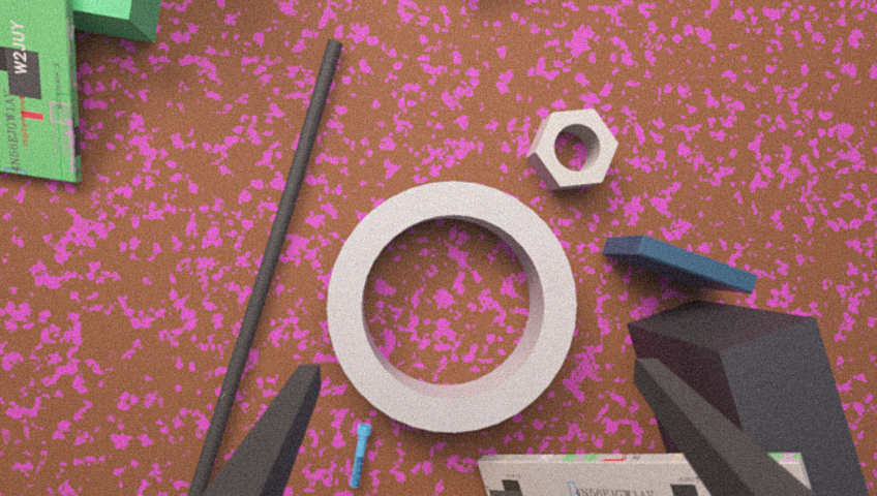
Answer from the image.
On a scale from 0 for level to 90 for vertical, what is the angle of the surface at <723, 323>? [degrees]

roughly 90 deg

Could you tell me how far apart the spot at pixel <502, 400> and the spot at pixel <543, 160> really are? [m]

roughly 0.103m

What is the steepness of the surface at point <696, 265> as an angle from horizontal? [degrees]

roughly 0 deg

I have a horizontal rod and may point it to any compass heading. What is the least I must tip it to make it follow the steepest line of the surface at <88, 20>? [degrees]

roughly 90 deg

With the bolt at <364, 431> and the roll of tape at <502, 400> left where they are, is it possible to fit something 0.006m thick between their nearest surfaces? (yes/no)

yes

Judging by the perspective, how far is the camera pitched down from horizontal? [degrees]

roughly 85 deg

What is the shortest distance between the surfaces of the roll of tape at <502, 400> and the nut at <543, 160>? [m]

roughly 0.018m

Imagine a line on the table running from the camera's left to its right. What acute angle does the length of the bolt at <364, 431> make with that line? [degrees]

roughly 80 deg

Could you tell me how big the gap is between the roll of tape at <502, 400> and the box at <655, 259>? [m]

roughly 0.023m

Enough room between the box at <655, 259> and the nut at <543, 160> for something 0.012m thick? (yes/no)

yes

